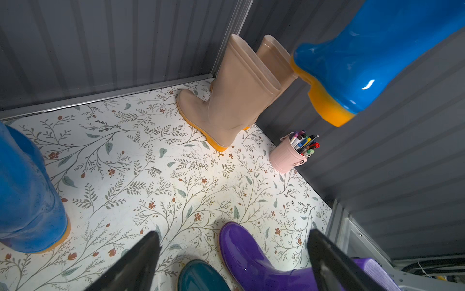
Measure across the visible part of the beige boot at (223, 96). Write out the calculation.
Real size ≈ 26.9 cm
Opposite edges: (194, 127), (260, 59)
Size in the image = √((260 − 194)² + (127 − 59)²) = 95 px
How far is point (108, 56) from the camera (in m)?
0.417
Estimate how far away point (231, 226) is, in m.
0.377
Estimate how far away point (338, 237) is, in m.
0.558
